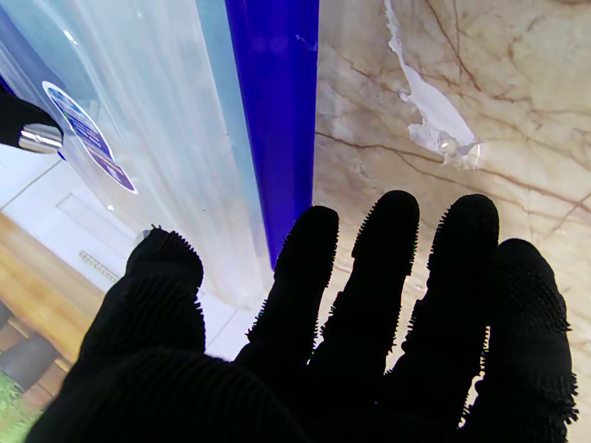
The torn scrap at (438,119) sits 127 millimetres from the camera.
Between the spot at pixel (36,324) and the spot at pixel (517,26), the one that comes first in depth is the spot at pixel (517,26).
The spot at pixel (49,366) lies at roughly 406 millimetres from the camera.
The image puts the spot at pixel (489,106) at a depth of 112 millimetres.
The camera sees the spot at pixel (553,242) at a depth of 130 millimetres.
